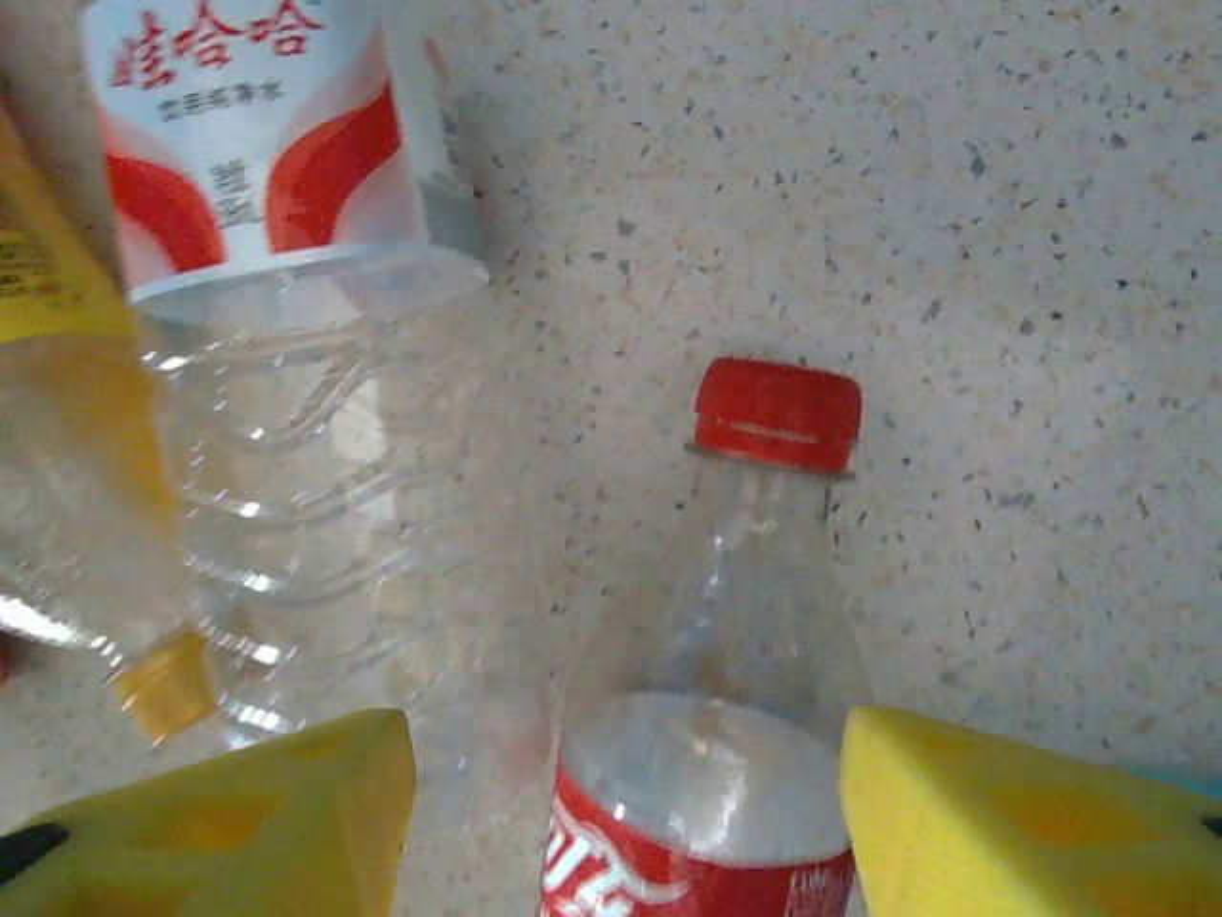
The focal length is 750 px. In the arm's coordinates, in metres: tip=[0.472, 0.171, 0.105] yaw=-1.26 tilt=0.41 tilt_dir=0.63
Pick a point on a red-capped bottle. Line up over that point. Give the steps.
Red-capped bottle: pixel (718, 682)
Where the gripper would land: (666, 603)
Offset right in the picture ≈ 0.011 m
Offset up in the picture ≈ -0.009 m
Picture right, in the arm's axes = (cos(yaw), sin(yaw)) = (cos(-1.26), sin(-1.26)) = (0.306, -0.952)
Picture up, in the arm's axes = (-sin(yaw), cos(yaw)) = (0.952, 0.306)
Move = offset right * picture right + offset up * picture up = 0.011 * (0.306, -0.952) + (-0.009) * (0.952, 0.306) = (-0.005, -0.013) m
New position = tip + move = (0.472, 0.171) + (-0.005, -0.013) = (0.467, 0.158) m
Distance to move = sqrt((-0.005)^2 + (-0.013)^2) = 0.014 m
Already lined up (within 0.02 m)? 0.014 < 0.02, so yes
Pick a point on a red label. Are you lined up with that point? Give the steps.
Red label: pixel (604, 870)
Where the gripper would land: (666, 603)
Offset right in the picture ≈ -0.008 m
Offset up in the picture ≈ -0.039 m
Picture right, in the arm's axes = (cos(yaw), sin(yaw)) = (cos(-1.26), sin(-1.26)) = (0.306, -0.952)
Picture up, in the arm's axes = (-sin(yaw), cos(yaw)) = (0.952, 0.306)
Move = offset right * picture right + offset up * picture up = -0.008 * (0.306, -0.952) + (-0.039) * (0.952, 0.306) = (-0.040, -0.004) m
New position = tip + move = (0.472, 0.171) + (-0.040, -0.004) = (0.432, 0.167) m
Distance to move = sqrt((-0.040)^2 + (-0.004)^2) = 0.040 m
Lined up (within 0.02 m)? 0.040 >= 0.02, so no
